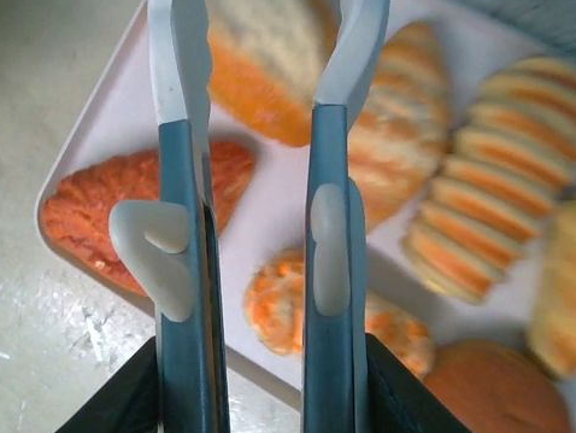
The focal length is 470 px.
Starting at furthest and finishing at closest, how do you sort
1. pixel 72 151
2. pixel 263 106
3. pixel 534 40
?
pixel 72 151 > pixel 534 40 > pixel 263 106

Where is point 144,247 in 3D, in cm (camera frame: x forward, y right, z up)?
(7.8, -2.4, -0.5)

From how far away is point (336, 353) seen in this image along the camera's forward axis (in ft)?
0.26

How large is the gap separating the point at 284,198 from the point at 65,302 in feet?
0.57

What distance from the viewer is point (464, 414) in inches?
10.31

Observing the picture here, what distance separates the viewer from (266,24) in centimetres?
25.3

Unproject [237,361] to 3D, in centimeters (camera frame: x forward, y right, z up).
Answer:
(31.6, -3.4, -9.6)

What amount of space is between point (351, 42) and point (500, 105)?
21.0 centimetres

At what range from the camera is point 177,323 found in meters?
0.08

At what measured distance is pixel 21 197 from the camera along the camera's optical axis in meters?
0.33

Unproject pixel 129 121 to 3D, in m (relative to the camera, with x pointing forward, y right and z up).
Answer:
(0.320, -0.110, 0.066)

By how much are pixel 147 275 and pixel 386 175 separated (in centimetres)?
21.0

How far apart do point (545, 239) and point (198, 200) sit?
0.878 feet

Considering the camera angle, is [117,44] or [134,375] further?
[117,44]

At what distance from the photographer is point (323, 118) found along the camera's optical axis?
8.6cm

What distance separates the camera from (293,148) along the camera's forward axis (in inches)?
12.24

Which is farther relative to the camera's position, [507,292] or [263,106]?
[507,292]

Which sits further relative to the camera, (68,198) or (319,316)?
(68,198)

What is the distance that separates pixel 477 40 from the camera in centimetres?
29.7

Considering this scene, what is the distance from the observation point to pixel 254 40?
253mm

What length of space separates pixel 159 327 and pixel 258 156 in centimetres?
24.0

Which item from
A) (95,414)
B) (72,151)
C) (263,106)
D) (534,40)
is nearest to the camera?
(95,414)

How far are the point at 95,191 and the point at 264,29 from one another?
0.14 metres
